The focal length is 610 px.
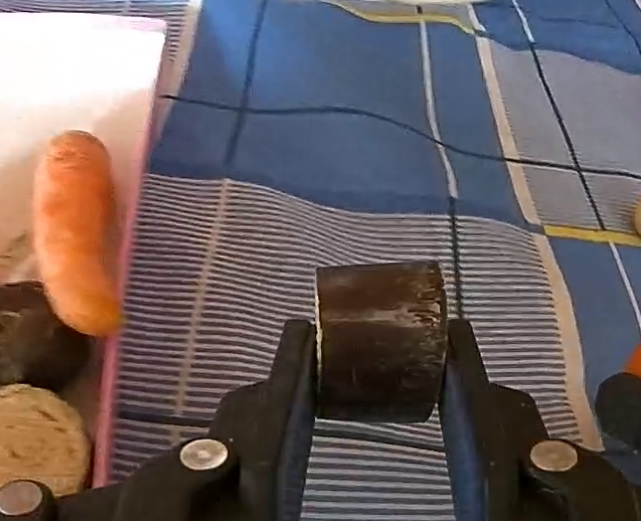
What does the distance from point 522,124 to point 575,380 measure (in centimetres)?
15.2

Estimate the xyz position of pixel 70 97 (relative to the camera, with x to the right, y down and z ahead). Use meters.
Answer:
(-0.116, -0.070, 0.256)

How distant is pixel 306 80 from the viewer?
0.965 ft

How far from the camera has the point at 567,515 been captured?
0.229 ft

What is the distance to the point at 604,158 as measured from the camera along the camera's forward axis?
297mm

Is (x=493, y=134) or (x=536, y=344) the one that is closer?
(x=536, y=344)

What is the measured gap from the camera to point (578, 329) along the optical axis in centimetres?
22.2

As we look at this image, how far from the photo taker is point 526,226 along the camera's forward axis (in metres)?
0.256

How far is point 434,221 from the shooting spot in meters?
0.249

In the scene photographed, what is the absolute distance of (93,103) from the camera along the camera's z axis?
0.255m

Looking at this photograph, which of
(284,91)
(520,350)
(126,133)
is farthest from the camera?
(284,91)

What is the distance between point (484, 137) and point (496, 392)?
0.219m

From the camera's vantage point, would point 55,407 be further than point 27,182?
No

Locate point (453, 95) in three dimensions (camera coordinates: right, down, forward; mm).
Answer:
(70, -86, 309)

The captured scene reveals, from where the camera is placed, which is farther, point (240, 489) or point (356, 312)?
point (356, 312)

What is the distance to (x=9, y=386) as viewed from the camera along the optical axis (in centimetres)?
14.5

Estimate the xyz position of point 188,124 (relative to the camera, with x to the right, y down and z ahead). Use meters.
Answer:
(-0.060, -0.059, 0.265)

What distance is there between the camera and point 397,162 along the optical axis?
0.884 feet

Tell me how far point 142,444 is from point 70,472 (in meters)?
0.036

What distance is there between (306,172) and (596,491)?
7.94 inches

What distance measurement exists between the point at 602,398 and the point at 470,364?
8.4cm

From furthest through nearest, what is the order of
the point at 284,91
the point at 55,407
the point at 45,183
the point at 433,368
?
the point at 284,91 → the point at 45,183 → the point at 55,407 → the point at 433,368
